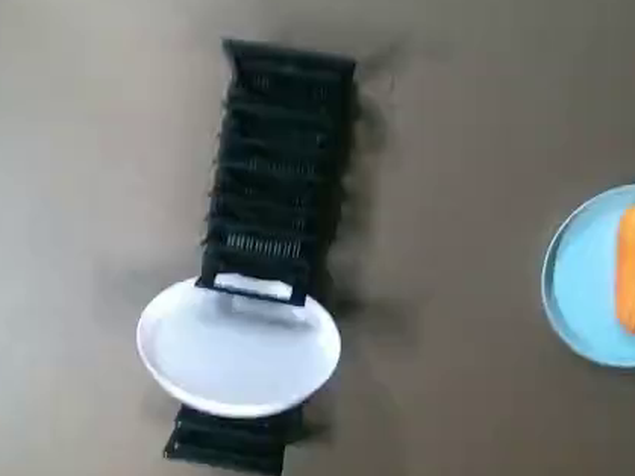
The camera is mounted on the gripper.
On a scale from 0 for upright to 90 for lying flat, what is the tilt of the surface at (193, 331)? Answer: 28°
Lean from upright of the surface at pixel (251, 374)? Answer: 16°
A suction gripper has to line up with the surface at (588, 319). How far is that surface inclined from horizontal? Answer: 2°
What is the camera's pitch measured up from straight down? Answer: 4°
